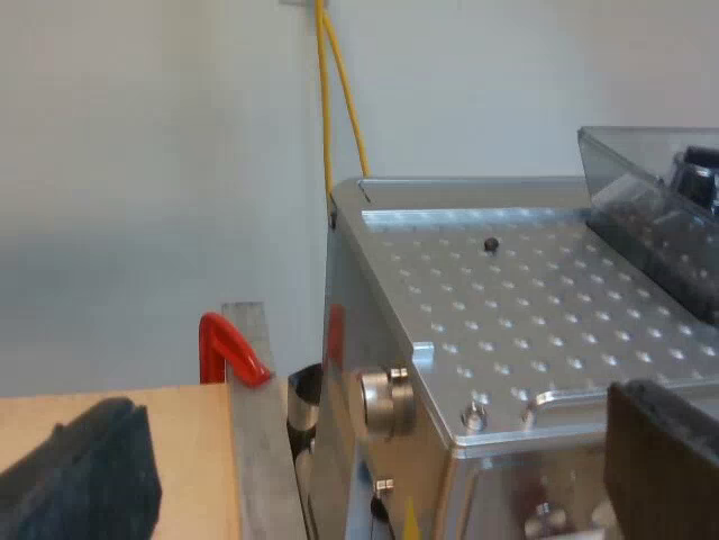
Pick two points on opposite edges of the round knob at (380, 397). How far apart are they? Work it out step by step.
True span ≈ 3.3 cm
Opposite edges: (378, 369), (384, 437)
Apparent span = √((384 - 378)² + (437 - 369)²) = 68 px
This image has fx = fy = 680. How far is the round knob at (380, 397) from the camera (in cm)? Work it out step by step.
Depth = focal length · true span / apparent span = 680 · 3.3 / 68 = 33.0 cm
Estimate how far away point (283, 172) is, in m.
0.956
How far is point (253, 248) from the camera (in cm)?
100.2
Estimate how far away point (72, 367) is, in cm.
101.5
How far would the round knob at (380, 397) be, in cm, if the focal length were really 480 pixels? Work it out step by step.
Depth = focal length · true span / apparent span = 480 · 3.3 / 68 = 23.3 cm
